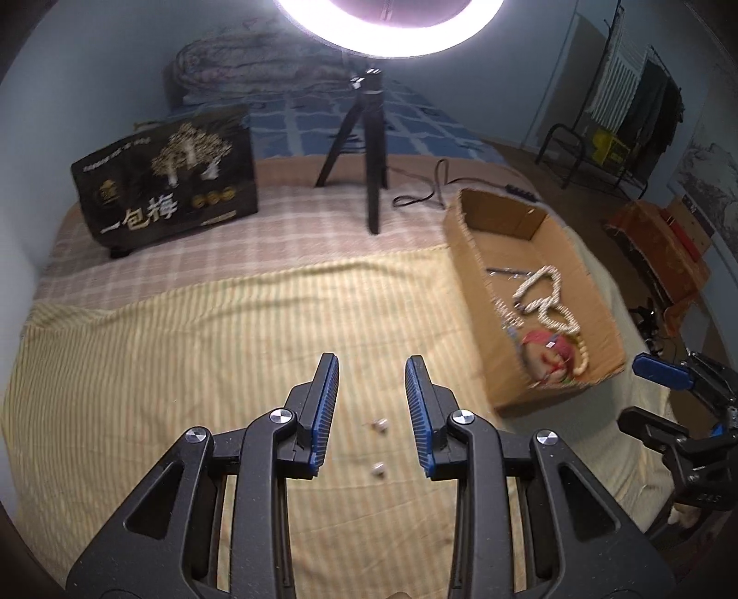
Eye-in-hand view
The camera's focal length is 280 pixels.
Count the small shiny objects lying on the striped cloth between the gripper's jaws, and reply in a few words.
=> Two small objects
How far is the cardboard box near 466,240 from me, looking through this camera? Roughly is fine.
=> 272 mm
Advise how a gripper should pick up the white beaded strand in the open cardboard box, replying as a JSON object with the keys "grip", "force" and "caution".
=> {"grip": "pinch a section of the strand from above", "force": "gentle", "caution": "lift slowly so it doesn't snag on the other items in the box"}
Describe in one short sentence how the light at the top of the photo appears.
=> The ring-shaped light is overexposed, glowing white with a slight pinkish tint.
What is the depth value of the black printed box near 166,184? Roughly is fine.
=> 247 mm
